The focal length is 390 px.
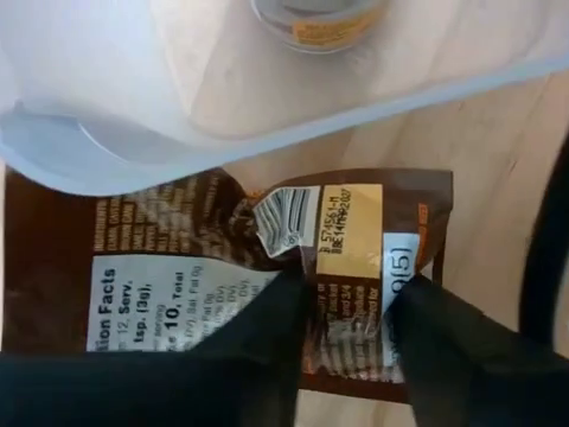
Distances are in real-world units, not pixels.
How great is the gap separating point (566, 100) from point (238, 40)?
9.6cm

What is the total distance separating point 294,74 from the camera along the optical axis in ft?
0.365

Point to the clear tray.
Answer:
(158, 132)

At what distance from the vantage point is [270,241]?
0.315 ft

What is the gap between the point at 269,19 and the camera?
0.348 ft

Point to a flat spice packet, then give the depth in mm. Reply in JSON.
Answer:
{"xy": [241, 279], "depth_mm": 102}

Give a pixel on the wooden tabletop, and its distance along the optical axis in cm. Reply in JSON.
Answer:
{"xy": [488, 132], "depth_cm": 10.9}

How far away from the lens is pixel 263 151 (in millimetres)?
115

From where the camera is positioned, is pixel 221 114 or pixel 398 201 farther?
pixel 221 114

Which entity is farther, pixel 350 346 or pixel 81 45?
pixel 81 45

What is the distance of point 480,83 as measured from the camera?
0.108m

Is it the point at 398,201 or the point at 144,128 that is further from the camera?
the point at 144,128

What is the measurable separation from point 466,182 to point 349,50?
52 millimetres

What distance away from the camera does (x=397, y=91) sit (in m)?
0.110

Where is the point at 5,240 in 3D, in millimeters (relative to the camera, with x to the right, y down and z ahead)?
(-79, 8, 111)

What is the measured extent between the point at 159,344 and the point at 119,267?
2.4 cm

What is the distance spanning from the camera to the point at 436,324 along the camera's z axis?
0.069 m

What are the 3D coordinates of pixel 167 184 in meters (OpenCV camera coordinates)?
(-0.031, -0.008, 0.103)

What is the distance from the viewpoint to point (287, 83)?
0.367 feet

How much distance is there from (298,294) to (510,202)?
0.074 m
